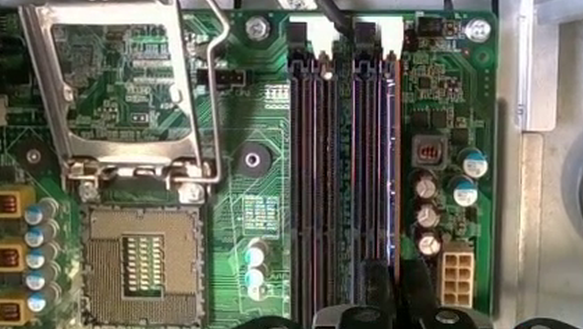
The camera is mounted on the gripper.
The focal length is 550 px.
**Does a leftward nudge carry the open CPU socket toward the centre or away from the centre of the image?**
away from the centre

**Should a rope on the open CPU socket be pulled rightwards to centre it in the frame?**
yes

